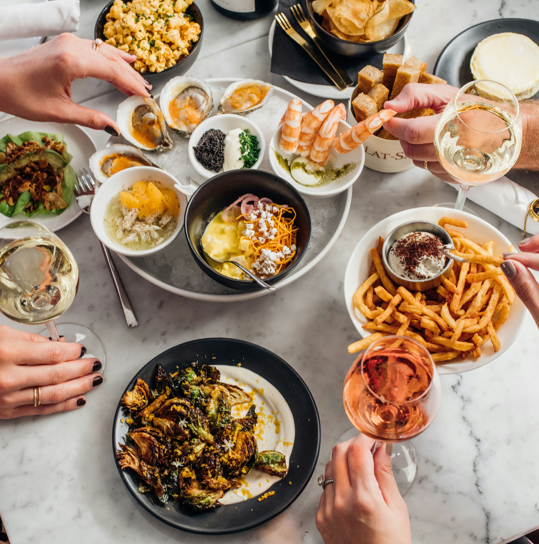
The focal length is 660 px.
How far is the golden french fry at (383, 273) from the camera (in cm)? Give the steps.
Edges: (371, 249), (393, 295)
True size ≈ 6.2 cm
Size in pixels = √((393 - 371)² + (295 - 249)²) = 51 px
Distance = focal length × true size / size in pixels = 660 × 6.2 / 51 = 80.2 cm
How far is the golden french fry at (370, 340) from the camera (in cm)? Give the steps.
Edges: (348, 352), (387, 333)
True size ≈ 5.0 cm
Size in pixels = √((387 - 348)² + (352 - 333)²) = 43 px
Distance = focal length × true size / size in pixels = 660 × 5.0 / 43 = 76.7 cm
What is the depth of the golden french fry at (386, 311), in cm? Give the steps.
Edges: (400, 295), (375, 324)
True size ≈ 4.4 cm
Size in pixels = √((400 - 375)² + (324 - 295)²) = 38 px
Distance = focal length × true size / size in pixels = 660 × 4.4 / 38 = 76.4 cm
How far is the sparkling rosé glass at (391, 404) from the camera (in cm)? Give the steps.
Edges: (401, 336), (401, 494)
True size ≈ 16.2 cm
Size in pixels = 494 - 336 = 158 px
Distance = focal length × true size / size in pixels = 660 × 16.2 / 158 = 67.7 cm
